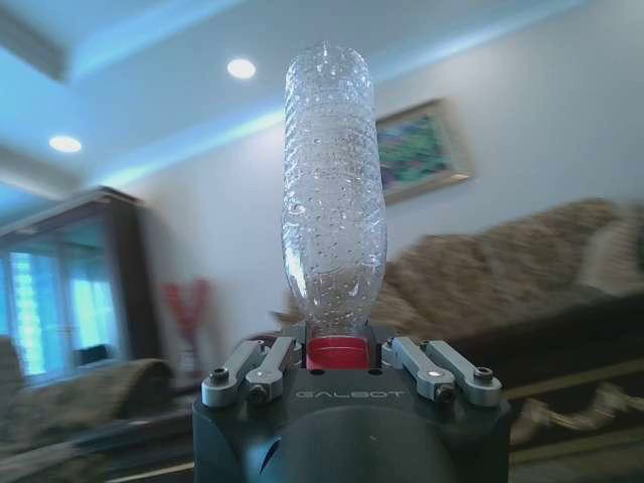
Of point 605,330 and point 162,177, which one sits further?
point 162,177

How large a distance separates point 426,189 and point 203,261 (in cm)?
150.3

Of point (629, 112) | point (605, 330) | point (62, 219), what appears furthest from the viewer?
point (62, 219)

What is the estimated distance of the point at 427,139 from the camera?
2.334 m

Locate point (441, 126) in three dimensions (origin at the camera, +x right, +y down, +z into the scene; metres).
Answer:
(0.741, -0.704, 2.325)

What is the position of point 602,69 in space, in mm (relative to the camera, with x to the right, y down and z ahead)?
(1576, -964, 2141)

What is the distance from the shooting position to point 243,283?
100.02 inches

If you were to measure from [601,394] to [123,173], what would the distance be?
3.096 meters

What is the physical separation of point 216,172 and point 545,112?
2068 mm

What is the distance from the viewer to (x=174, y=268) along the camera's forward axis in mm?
2696

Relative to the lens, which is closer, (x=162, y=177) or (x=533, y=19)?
(x=533, y=19)

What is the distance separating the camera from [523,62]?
2.256 m

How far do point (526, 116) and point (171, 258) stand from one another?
7.868 ft

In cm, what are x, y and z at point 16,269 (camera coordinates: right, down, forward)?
(-207.9, 17.0, 270.4)

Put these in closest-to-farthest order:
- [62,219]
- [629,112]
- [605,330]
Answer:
[605,330], [629,112], [62,219]

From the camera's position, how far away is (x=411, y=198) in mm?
2298

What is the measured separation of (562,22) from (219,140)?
222.5 centimetres

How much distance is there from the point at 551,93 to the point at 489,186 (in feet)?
2.102

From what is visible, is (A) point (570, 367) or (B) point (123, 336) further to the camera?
(B) point (123, 336)

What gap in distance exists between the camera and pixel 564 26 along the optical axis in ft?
7.314

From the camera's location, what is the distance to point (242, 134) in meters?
2.708

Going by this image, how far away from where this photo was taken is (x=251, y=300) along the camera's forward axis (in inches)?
98.78

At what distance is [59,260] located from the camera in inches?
102.70
